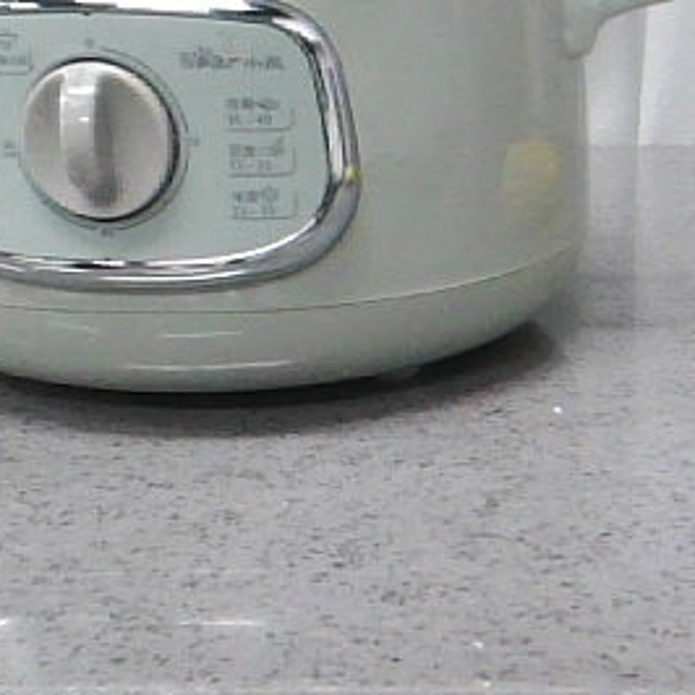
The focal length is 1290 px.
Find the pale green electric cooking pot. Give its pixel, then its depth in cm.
(147, 142), 32.4 cm
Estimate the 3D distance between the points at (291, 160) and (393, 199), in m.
0.033
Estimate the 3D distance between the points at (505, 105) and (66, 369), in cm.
14.7
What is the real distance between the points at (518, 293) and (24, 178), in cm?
14.6
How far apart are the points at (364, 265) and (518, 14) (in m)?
0.088
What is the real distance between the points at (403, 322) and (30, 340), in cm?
10.4
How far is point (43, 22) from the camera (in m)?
0.323
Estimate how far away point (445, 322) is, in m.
0.381
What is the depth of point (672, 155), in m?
0.834
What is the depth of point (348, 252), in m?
0.354
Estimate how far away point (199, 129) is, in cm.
32.7
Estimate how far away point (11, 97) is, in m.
0.329
